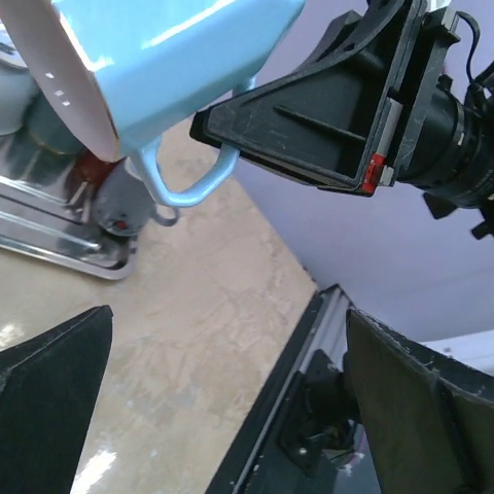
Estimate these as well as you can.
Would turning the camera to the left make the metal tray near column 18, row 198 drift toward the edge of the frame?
No.
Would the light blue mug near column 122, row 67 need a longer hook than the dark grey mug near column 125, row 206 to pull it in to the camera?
No.
